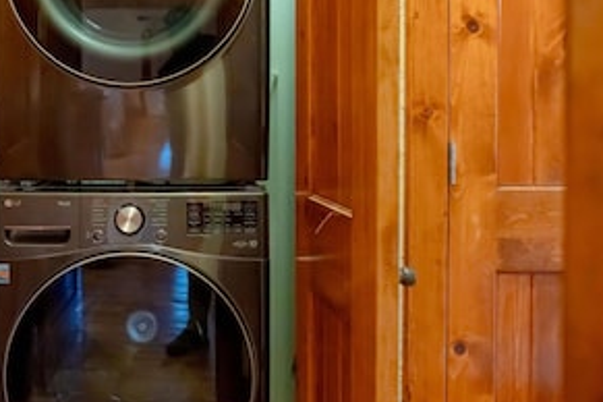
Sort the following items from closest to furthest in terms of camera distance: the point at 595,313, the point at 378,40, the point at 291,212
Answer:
the point at 595,313 < the point at 378,40 < the point at 291,212

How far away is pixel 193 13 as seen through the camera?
1.45 metres

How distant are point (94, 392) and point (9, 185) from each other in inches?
22.2

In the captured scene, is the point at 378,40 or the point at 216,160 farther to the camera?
the point at 216,160

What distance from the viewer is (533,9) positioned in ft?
4.45

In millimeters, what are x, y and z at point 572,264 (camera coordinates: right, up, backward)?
(172, -39, -453)

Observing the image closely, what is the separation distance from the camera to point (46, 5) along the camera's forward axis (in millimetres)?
1366

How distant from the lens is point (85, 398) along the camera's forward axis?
1484mm

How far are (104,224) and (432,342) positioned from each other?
0.77 meters

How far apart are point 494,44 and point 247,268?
2.41 ft

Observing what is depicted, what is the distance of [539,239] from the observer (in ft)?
4.64

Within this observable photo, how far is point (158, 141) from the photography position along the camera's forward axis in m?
1.46

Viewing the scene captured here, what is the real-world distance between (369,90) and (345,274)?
31cm

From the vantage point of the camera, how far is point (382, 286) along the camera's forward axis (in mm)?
898

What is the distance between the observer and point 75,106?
1411 millimetres

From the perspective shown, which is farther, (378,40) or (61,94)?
(61,94)

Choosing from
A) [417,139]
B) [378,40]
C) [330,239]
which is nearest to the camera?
[378,40]

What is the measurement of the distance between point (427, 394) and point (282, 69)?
1.00m

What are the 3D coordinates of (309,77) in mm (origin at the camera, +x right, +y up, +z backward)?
(12, 260, -1279)

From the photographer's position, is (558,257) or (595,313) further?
(558,257)

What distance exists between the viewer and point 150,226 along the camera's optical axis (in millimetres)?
1432

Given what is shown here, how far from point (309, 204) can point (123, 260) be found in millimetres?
486

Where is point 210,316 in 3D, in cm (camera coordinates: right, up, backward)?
(-23, -28, -150)
